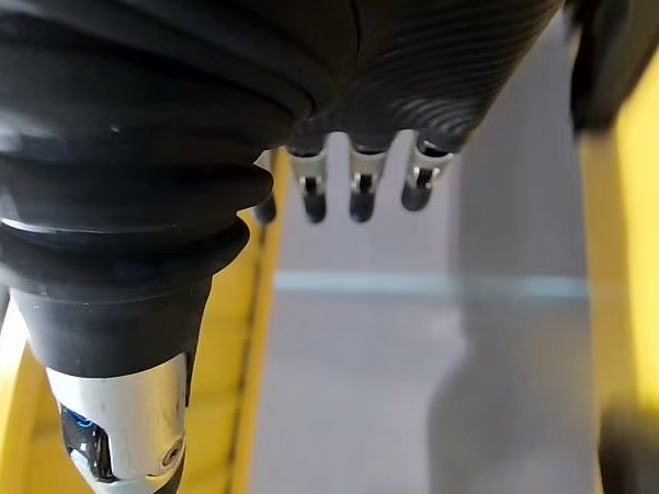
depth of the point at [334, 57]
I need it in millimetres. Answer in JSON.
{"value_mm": 64}
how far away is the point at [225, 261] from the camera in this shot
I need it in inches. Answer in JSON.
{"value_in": 2.9}
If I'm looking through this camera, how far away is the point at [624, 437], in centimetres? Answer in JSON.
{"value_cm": 20.1}
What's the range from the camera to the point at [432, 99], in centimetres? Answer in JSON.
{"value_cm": 9.3}
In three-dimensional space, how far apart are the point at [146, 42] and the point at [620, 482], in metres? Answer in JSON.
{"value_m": 0.302}
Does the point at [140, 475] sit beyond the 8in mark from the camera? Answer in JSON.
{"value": false}
